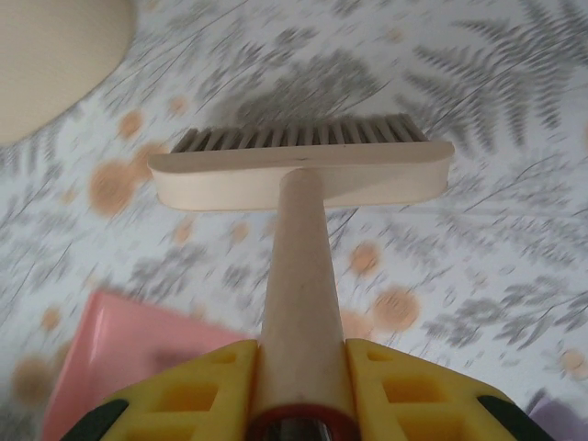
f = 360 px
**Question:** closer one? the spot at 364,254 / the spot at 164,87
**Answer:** The spot at 364,254

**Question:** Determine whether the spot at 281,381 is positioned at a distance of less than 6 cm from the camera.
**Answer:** No

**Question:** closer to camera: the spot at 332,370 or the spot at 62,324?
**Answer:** The spot at 332,370

